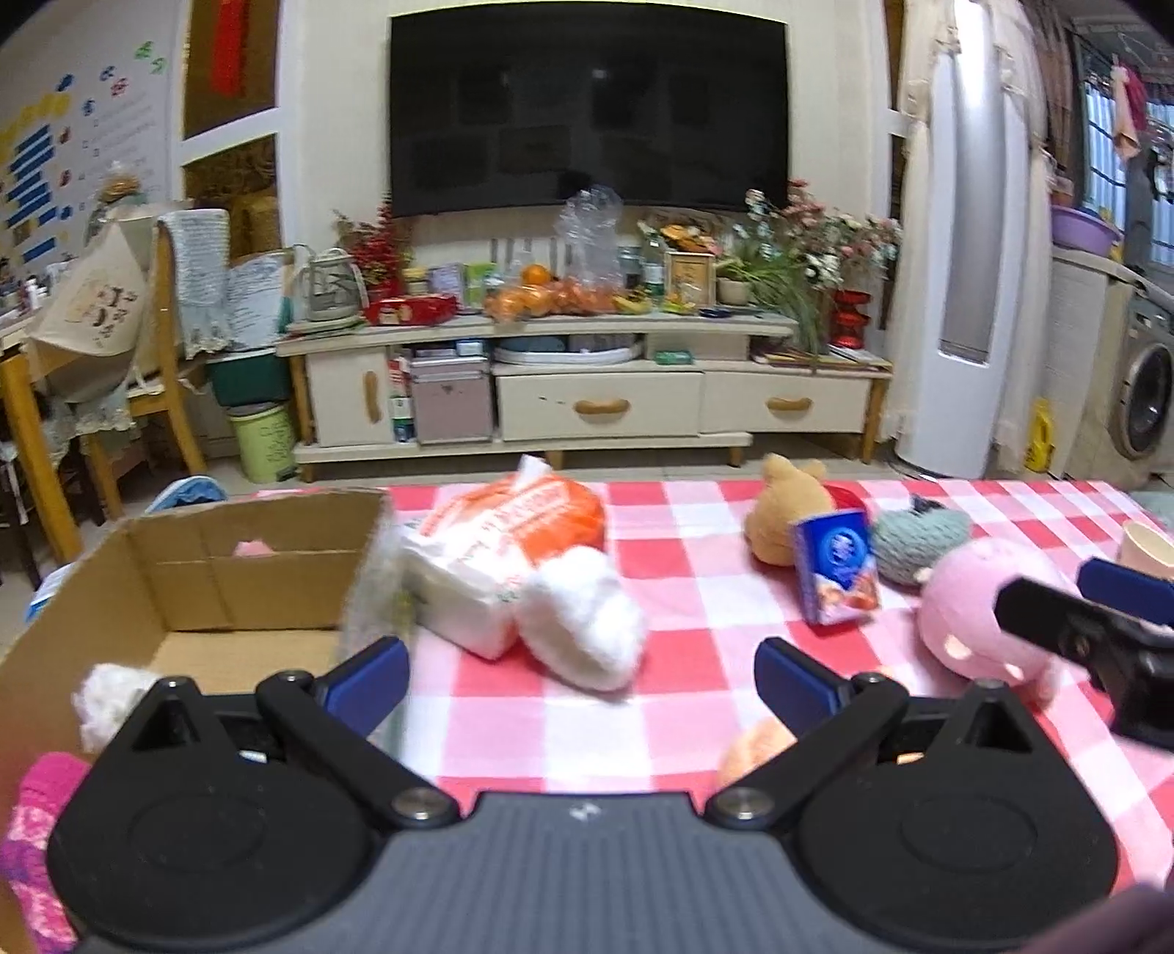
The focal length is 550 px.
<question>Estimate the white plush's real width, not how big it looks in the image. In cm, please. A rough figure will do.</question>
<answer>Around 6cm, I'd say.</answer>
